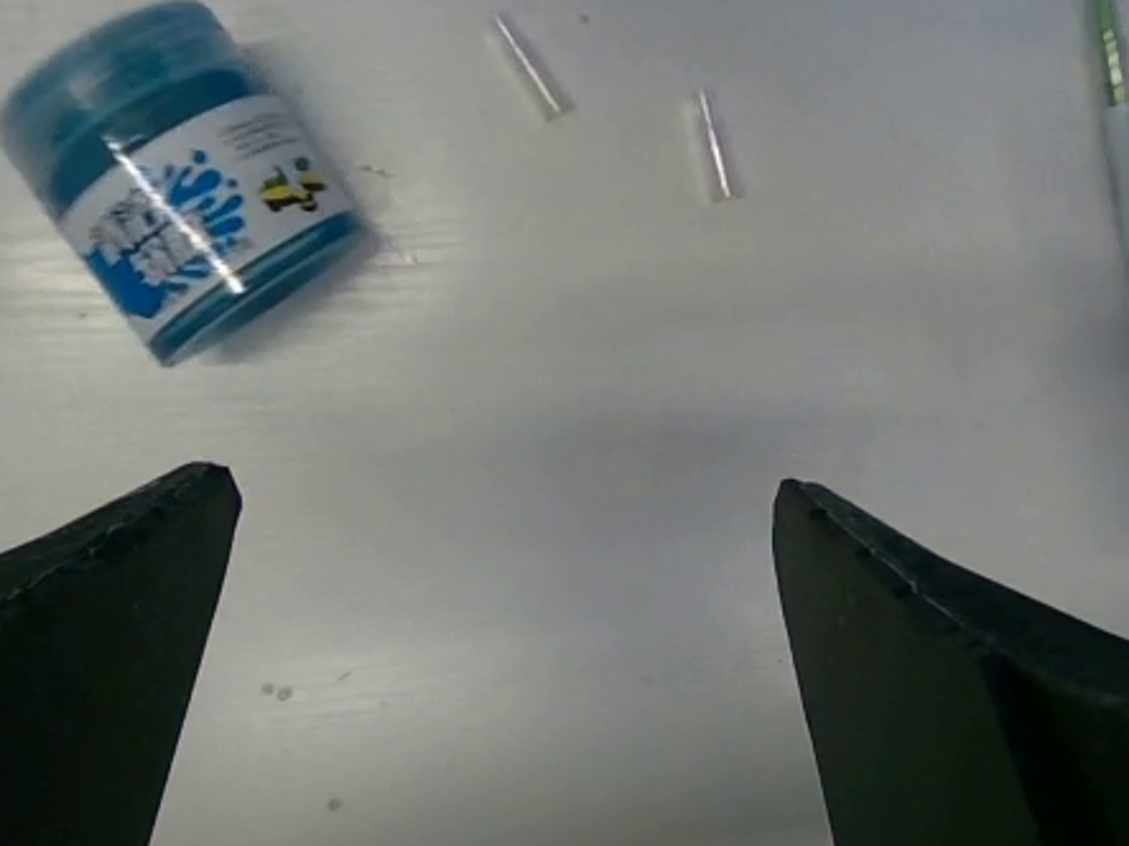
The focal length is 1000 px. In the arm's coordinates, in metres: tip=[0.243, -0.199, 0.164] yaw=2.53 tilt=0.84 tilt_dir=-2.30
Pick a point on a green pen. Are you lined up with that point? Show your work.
Green pen: pixel (1125, 138)
Going straight down, the gripper lands at: (456, 415)
Error right in the image ~ 0.208 m
Error up in the image ~ 0.087 m
Image right, in the arm's axes = (cos(yaw), sin(yaw)) = (cos(2.53), sin(2.53)) = (-0.819, 0.574)
Image up, in the arm's axes = (-sin(yaw), cos(yaw)) = (-0.574, -0.819)
Move = error right * image right + error up * image up = 0.208 * (-0.819, 0.574) + 0.087 * (-0.574, -0.819) = (-0.220, 0.048) m
Goal = tip + move = (0.243, -0.199) + (-0.220, 0.048) = (0.023, -0.151) m
Distance to move = sqrt((-0.220)**2 + 0.048**2) = 0.225 m
Lined up (within 0.02 m)? 0.225 >= 0.02, so no
